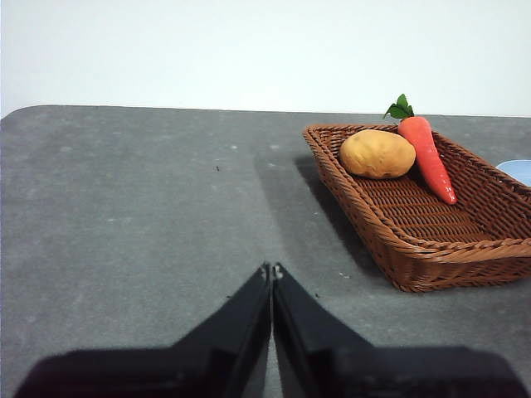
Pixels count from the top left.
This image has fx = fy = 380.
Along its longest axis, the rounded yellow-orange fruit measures 0.092 metres.
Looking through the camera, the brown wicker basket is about 0.275 metres away.
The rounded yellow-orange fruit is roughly 0.059 metres across.
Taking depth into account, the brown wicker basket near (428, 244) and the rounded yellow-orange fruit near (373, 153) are 0.207 metres apart.
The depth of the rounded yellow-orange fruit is 0.462 metres.
